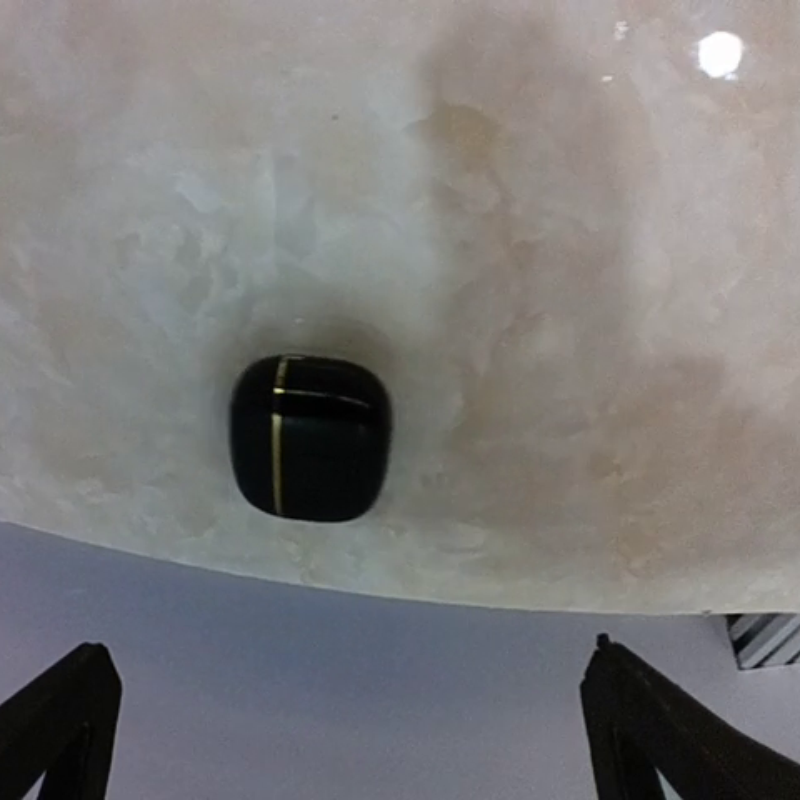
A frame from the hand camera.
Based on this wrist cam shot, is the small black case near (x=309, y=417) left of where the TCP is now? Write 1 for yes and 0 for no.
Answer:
1
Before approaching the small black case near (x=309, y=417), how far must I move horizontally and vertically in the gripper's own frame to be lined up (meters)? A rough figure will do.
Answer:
left by 0.01m; up by 0.02m
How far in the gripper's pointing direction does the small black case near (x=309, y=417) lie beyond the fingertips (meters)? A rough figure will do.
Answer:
about 0.07m
